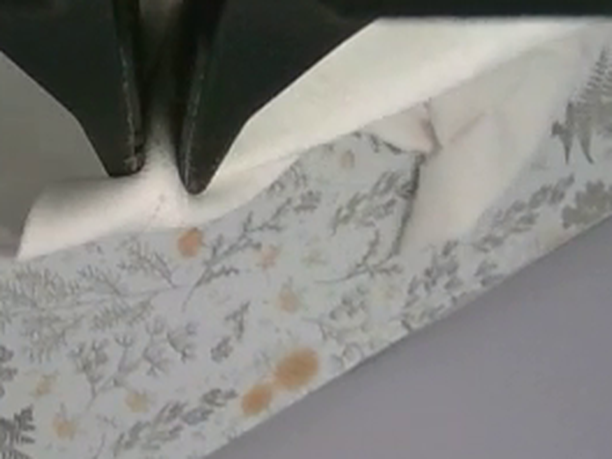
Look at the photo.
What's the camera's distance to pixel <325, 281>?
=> 71.1cm
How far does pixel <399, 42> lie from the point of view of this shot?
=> 18.4cm
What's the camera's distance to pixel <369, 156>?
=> 68.1cm
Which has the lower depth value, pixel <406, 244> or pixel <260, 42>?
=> pixel <260, 42>
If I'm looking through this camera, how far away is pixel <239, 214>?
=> 64.4cm
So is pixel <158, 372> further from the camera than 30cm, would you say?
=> yep
